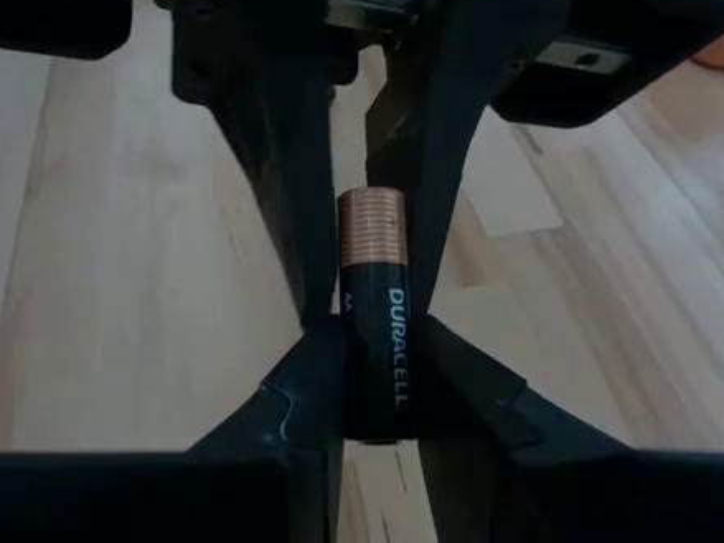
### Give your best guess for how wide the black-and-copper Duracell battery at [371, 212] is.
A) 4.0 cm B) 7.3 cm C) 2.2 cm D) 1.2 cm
D) 1.2 cm

